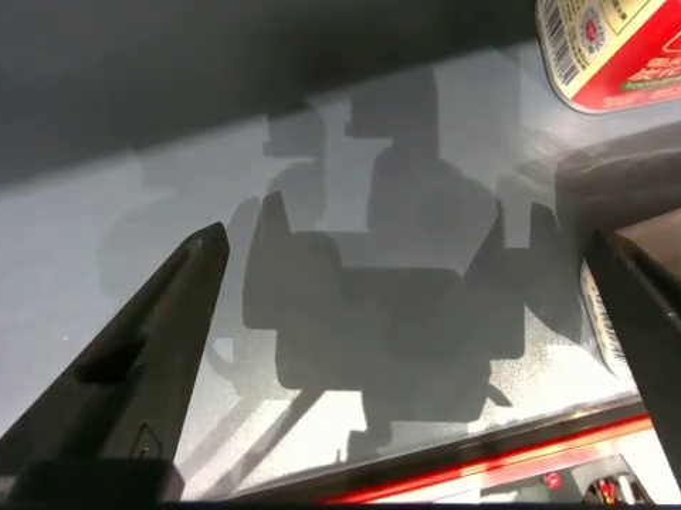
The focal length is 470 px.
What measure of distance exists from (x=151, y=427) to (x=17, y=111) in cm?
17.0

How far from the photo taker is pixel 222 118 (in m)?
0.187

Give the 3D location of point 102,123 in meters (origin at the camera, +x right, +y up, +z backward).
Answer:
(-0.094, 0.052, -0.193)

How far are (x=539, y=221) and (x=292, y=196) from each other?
9.3 cm

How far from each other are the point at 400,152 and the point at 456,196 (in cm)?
2.7

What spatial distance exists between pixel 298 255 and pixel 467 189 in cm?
6.8

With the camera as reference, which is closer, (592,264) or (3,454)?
(3,454)

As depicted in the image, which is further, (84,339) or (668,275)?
(84,339)

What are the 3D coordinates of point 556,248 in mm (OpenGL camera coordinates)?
(80, 2, -165)

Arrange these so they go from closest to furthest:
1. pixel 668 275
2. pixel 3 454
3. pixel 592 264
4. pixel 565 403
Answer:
pixel 3 454
pixel 668 275
pixel 592 264
pixel 565 403

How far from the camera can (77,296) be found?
18.6 centimetres

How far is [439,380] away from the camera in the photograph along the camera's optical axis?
16.4cm

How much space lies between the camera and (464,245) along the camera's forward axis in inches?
6.67

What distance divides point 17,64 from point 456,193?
18.5 centimetres

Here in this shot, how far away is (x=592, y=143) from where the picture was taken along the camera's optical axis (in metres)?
0.167

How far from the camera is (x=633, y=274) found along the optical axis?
0.332 feet

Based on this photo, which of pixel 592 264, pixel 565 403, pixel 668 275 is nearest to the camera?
pixel 668 275

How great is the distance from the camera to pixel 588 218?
0.539ft

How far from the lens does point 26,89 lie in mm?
199

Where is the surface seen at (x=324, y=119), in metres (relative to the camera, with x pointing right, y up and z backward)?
(-0.006, 0.052, -0.182)

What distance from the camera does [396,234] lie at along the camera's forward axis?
0.173m

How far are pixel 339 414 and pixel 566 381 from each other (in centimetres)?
8.2

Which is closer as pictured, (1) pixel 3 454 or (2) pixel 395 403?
(1) pixel 3 454
